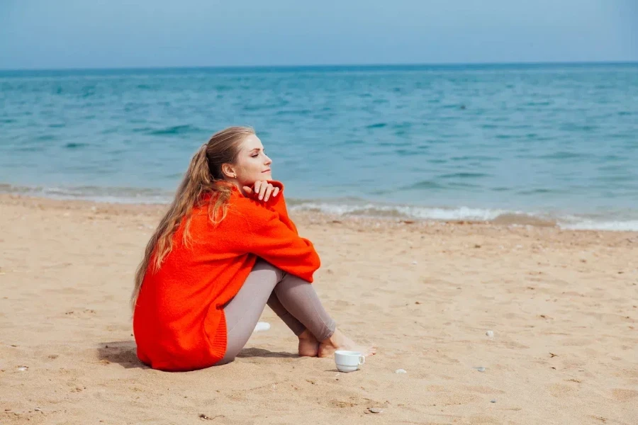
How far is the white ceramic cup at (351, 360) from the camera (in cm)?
349.6
